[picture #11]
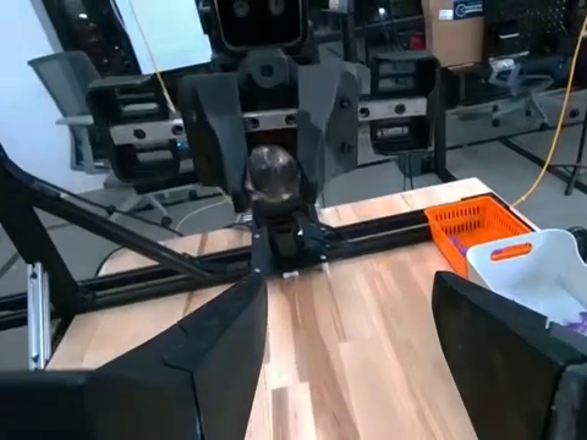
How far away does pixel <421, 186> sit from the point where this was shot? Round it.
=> Approx. 257 cm.
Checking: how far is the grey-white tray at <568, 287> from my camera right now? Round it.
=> Approx. 48 cm.
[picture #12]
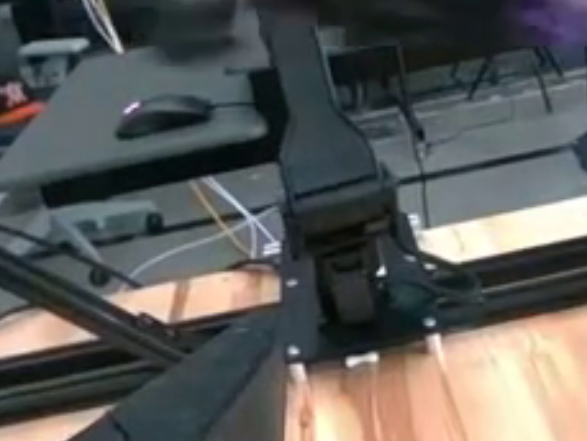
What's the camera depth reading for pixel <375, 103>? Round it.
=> Approx. 364 cm.
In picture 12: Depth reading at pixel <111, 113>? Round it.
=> Approx. 120 cm.
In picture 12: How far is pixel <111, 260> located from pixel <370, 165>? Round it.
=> Approx. 249 cm.
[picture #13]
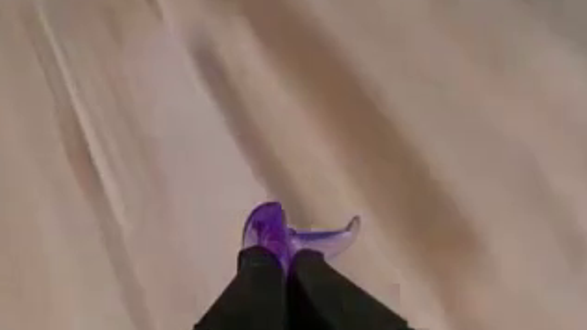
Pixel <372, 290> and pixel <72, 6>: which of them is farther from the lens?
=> Pixel <72, 6>.
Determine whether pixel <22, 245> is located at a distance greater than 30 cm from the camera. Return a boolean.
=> True
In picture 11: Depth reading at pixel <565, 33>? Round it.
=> Approx. 190 cm.
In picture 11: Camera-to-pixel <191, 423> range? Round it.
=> Approx. 6 cm.
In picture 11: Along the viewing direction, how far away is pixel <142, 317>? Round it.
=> Approx. 62 cm.
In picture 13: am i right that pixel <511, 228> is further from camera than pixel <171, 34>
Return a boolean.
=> False
